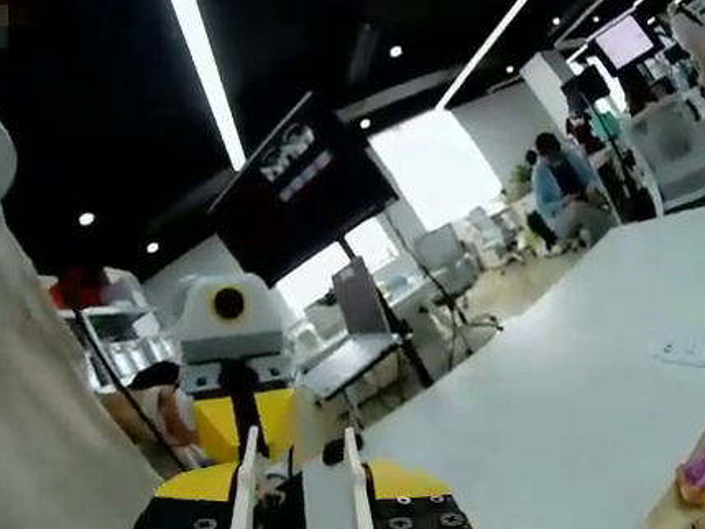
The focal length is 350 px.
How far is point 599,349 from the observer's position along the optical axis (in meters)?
0.483

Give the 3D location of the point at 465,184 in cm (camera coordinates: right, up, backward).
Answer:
(179.5, 126.7, -518.8)

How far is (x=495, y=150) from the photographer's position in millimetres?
5277

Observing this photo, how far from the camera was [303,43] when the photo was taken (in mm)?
2731

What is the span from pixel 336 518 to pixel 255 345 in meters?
0.408

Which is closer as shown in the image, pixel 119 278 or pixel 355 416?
pixel 355 416

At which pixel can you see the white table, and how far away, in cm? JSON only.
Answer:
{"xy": [543, 423], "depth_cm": 41.9}

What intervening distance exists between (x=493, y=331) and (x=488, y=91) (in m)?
4.742

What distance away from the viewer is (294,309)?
4.577 m

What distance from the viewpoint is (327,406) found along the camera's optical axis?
3.324m

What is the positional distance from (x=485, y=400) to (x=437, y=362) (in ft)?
7.148

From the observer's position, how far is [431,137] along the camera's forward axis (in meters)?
5.296

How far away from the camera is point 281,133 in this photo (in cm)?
87.7

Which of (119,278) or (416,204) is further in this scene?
(416,204)

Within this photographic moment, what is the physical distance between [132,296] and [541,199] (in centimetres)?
357.3

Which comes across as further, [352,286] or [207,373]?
[352,286]

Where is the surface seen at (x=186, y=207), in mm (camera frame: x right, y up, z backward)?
(-1965, 726, -3817)

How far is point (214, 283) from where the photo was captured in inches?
9.44
